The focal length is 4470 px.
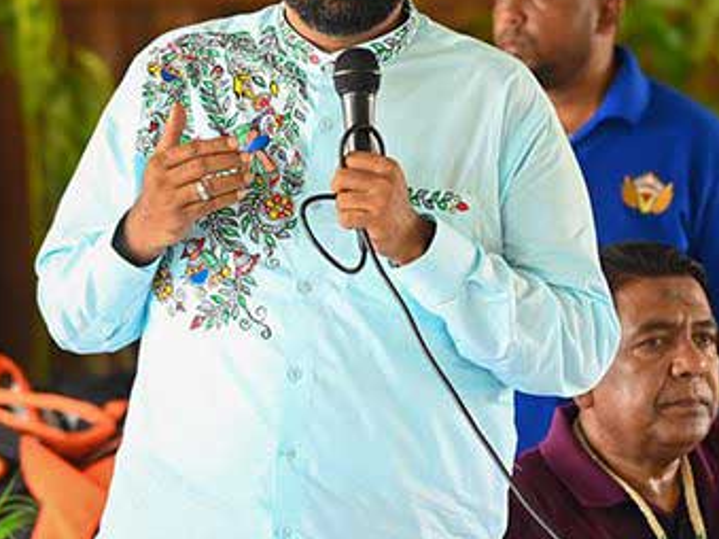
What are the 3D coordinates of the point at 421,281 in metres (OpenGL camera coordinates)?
(0.06, -0.01, -4.17)

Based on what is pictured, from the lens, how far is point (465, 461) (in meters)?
4.46

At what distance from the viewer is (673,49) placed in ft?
39.8

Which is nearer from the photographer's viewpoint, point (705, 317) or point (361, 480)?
point (361, 480)

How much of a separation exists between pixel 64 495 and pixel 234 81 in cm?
259

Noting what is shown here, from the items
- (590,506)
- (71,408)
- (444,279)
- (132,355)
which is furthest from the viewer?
(132,355)

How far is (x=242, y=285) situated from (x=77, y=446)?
2931mm

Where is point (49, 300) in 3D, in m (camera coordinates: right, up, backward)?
(-0.31, -0.03, -4.47)

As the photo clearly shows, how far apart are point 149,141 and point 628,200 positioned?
1978mm

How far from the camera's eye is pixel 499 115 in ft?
14.7

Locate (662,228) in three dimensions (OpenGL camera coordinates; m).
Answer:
(0.43, 0.06, -6.33)

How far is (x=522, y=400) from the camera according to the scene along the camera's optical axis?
6.04 meters

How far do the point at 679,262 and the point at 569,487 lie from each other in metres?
0.33

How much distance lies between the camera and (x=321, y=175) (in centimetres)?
444

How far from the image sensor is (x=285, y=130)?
4.47 meters

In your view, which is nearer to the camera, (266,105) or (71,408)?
(266,105)

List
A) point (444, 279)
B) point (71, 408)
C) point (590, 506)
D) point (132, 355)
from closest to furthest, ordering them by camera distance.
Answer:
point (444, 279), point (590, 506), point (71, 408), point (132, 355)

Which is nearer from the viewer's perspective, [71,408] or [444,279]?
[444,279]

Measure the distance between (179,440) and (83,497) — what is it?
2583mm

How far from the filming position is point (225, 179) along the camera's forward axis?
13.7ft

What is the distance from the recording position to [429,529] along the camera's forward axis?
4433 millimetres

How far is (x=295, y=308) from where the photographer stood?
4386mm

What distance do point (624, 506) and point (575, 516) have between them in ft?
0.22
